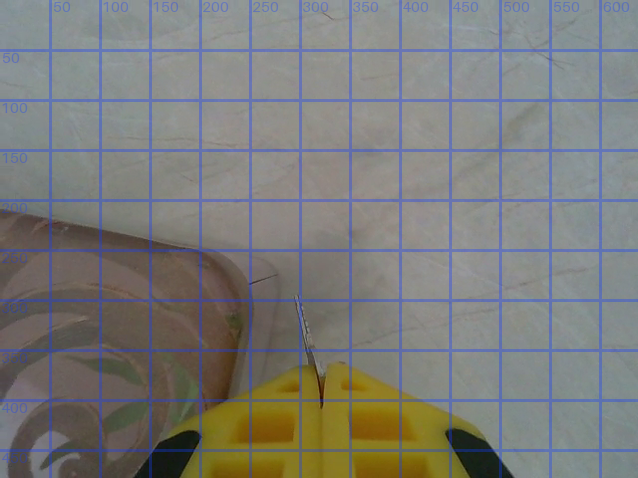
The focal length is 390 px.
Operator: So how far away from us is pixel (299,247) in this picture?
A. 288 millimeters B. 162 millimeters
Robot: B
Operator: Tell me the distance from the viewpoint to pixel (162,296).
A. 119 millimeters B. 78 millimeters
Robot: A
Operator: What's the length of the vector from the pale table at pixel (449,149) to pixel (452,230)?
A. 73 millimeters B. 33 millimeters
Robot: B
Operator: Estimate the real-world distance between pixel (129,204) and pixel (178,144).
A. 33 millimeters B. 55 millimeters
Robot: A
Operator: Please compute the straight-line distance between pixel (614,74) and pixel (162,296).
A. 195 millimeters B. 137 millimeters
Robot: A
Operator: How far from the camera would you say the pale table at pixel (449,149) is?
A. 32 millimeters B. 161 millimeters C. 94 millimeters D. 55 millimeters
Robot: B
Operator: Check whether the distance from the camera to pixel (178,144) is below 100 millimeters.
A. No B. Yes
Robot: A
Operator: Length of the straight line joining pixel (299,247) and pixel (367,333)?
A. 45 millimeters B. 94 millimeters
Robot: A
